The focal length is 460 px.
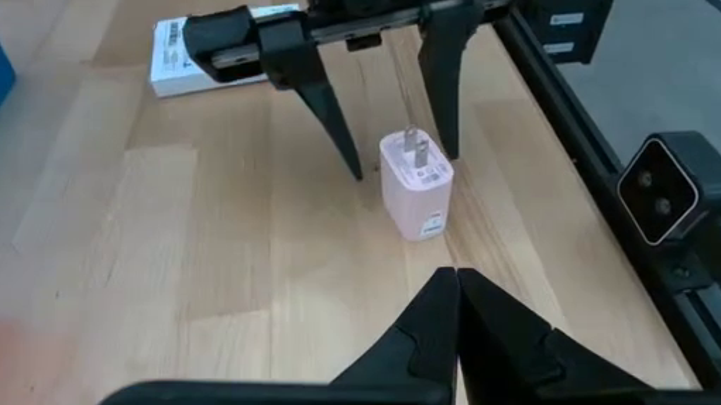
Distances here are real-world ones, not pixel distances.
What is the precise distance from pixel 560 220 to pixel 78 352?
25.4cm

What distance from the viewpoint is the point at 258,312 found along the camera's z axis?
22.8cm

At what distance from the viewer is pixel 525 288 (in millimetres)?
226

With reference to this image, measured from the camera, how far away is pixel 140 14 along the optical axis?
0.426m

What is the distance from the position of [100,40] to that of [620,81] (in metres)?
1.783

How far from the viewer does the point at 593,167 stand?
0.895ft

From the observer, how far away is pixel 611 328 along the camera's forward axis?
8.24 inches

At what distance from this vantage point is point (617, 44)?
183.5cm

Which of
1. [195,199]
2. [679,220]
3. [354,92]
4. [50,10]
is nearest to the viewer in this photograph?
[679,220]

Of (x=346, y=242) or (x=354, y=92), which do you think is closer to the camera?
(x=346, y=242)

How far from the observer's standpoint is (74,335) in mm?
226

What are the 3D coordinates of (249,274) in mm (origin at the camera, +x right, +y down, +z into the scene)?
(-57, 37, 242)

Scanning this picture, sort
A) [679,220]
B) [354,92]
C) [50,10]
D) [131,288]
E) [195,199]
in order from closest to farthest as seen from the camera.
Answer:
[679,220] → [131,288] → [195,199] → [354,92] → [50,10]

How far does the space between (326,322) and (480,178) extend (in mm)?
128

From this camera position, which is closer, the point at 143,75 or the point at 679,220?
the point at 679,220

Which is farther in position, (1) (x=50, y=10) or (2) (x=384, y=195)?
(1) (x=50, y=10)

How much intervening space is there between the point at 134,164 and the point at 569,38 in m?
0.572

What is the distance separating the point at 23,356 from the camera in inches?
8.71

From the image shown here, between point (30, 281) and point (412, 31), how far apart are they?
0.319 metres

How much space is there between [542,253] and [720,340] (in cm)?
8.9

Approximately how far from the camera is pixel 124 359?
216 millimetres

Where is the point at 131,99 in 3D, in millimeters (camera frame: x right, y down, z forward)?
(-164, -74, 345)

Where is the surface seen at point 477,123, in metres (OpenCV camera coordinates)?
(0.081, -0.054, 0.310)
